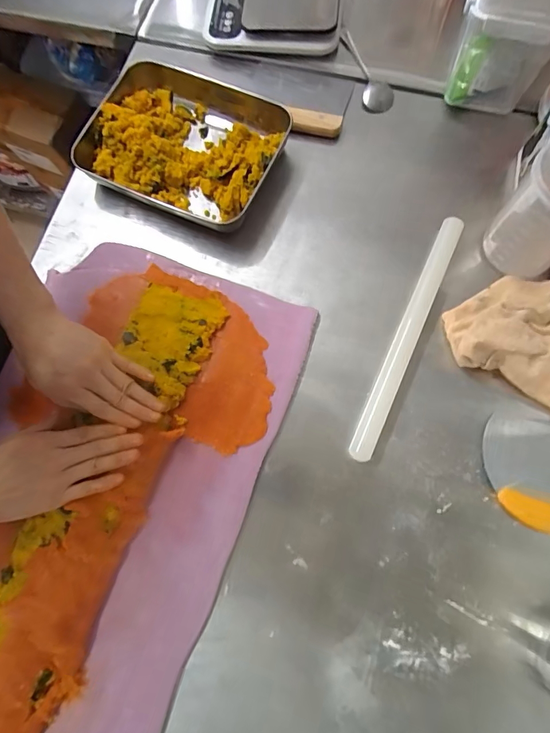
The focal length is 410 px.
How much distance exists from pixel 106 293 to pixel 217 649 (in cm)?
43.6

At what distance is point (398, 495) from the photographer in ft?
1.510

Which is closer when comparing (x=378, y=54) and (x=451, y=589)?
(x=451, y=589)

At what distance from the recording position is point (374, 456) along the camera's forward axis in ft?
1.564

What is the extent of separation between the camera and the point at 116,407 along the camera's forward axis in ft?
1.484

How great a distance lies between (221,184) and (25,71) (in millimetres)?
885

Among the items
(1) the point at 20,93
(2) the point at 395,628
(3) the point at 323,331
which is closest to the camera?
(2) the point at 395,628

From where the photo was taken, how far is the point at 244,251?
0.564 m

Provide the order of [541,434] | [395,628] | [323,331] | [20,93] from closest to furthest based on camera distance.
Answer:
[395,628], [323,331], [541,434], [20,93]

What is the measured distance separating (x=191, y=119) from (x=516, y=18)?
422 millimetres

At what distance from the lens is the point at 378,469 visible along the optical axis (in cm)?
47.0

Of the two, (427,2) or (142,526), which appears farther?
(427,2)

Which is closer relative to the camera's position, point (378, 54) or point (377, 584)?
point (377, 584)

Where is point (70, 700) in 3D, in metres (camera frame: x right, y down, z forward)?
(-0.205, 0.336, 0.415)

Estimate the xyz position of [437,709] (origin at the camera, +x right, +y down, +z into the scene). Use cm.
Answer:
(16.0, 33.6, 40.5)

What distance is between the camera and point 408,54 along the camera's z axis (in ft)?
2.180

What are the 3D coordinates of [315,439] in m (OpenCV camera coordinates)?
(0.048, 0.085, 0.482)

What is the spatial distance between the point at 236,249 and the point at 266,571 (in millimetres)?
403

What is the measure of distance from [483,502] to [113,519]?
40.5 cm

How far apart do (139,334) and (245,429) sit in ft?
0.567

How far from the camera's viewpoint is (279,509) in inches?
18.30

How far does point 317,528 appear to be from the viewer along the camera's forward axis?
45.7 cm

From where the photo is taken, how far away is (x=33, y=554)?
0.429m
